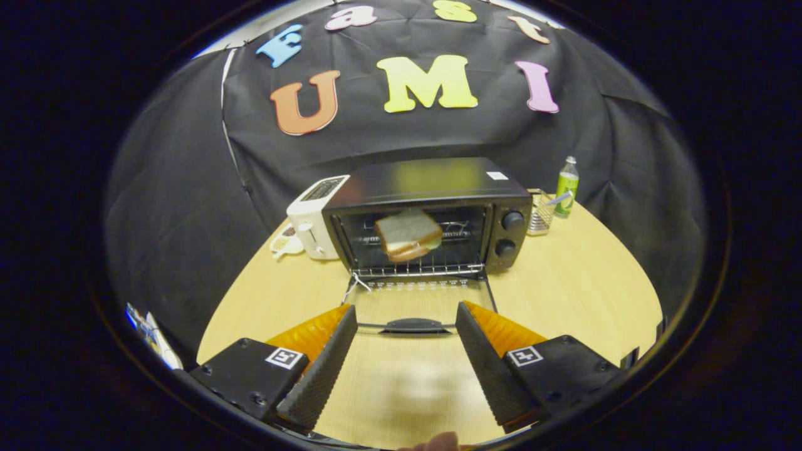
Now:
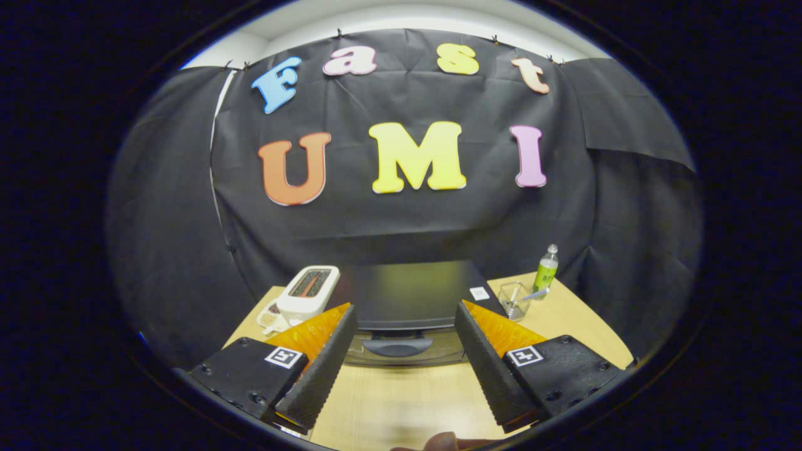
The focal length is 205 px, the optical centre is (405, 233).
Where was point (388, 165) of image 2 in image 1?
[399, 89]
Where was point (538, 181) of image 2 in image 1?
[551, 108]
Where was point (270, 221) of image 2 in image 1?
[285, 152]
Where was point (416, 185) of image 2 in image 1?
[427, 104]
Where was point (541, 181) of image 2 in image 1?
[554, 109]
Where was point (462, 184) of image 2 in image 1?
[474, 103]
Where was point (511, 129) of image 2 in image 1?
[517, 63]
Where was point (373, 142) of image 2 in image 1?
[382, 72]
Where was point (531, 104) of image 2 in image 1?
[533, 48]
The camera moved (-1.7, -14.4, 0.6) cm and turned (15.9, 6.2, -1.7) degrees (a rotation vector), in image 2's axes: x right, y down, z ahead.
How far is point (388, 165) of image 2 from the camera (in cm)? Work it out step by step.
Match in image 1: (399, 89)
Lens distortion: too large to triangulate
Estimated depth ≈ 70.6 cm
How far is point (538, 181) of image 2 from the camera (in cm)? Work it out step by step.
Match in image 1: (551, 108)
Lens distortion: too large to triangulate
Estimated depth ≈ 71.6 cm
